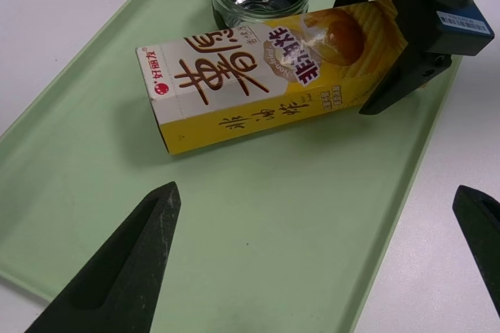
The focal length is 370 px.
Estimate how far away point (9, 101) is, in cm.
27.2
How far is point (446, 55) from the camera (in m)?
0.222
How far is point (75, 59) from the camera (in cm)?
27.7
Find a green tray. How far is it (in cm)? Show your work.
Location: (294, 191)
Edge pixels: (29, 108), (384, 249)
Span in pixels = √((384 − 29)² + (249 − 108)²) = 382 px
Physical span ≈ 27.2 cm
Depth = focal length × physical span / span in pixels = 370 × 27.2 / 382 = 26.3 cm
